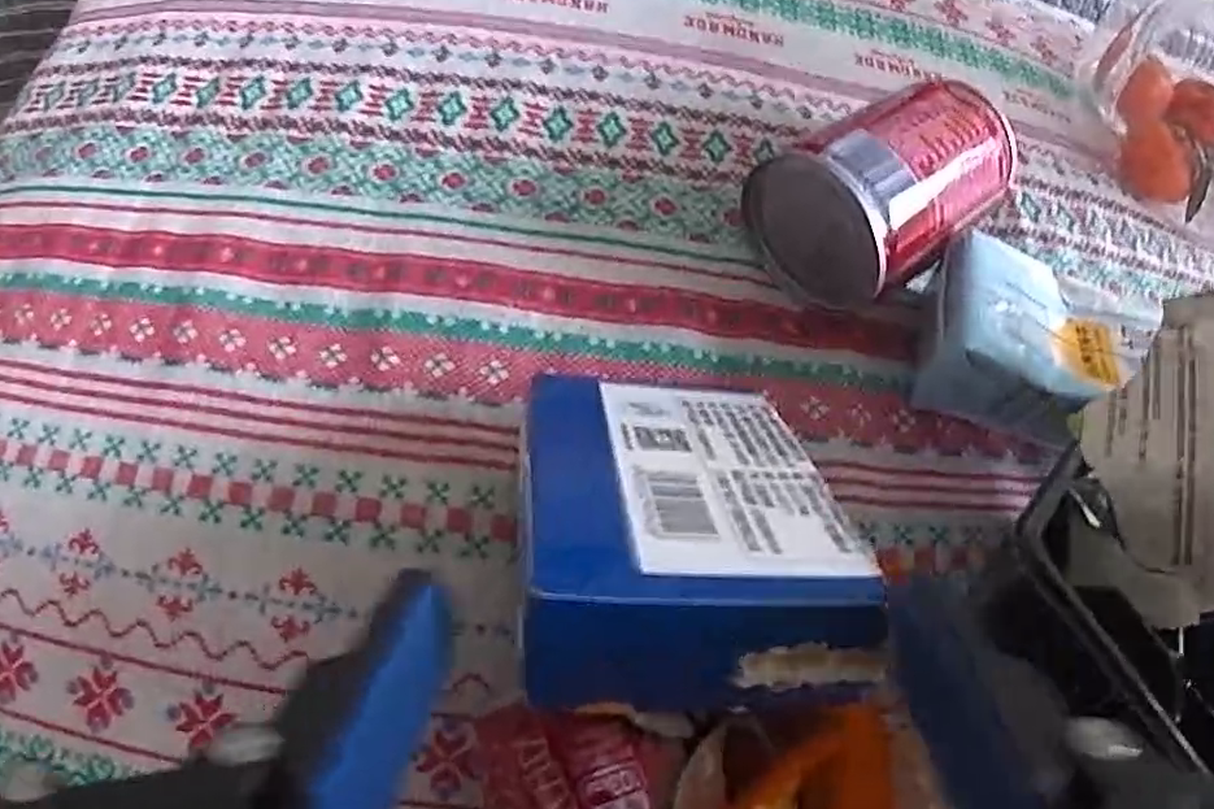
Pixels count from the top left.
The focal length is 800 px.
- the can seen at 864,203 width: 4.7 cm
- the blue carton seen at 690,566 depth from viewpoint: 11.8 cm
